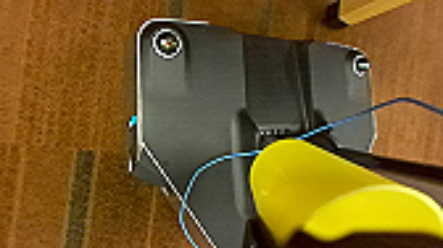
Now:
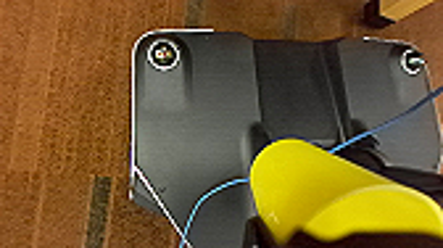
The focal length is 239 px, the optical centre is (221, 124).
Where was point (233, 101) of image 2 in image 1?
[225, 89]
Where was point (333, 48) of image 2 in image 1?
[304, 49]
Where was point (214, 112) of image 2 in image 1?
[210, 98]
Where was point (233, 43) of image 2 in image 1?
[226, 37]
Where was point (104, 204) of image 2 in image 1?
[87, 176]
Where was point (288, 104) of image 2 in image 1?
[267, 94]
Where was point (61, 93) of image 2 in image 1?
[40, 65]
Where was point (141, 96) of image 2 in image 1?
[146, 80]
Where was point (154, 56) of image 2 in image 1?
[159, 44]
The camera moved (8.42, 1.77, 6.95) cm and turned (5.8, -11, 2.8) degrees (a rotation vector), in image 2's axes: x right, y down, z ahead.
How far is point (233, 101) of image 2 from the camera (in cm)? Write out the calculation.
In image 1: (225, 89)
Lens distortion: small
With the camera's turn undone = (225, 89) rotated by (-5.8, 11, -2.8) degrees = (270, 112)
Shift in x = 270 - 233 = 37 px
Pixels from centre = 270 - 221 = 49 px
Depth = (focal length * move right - pixels from centre * move ahead) / shift = (239 * 8.42 - 49 * 6.95) / 37 = (2012.38 - 340.55) / 37 = 1671.83 / 37 = 45.2 cm
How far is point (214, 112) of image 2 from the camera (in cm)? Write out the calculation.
In image 1: (210, 98)
Lens distortion: small
With the camera's turn undone = (210, 98) rotated by (-5.8, 11, -2.8) degrees = (255, 122)
Shift in x = 255 - 214 = 41 px
Pixels from centre = 255 - 221 = 34 px
Depth = (focal length * move right - pixels from centre * move ahead) / shift = (239 * 8.42 - 34 * 6.95) / 41 = (2012.38 - 236.3) / 41 = 1776.08 / 41 = 43.3 cm
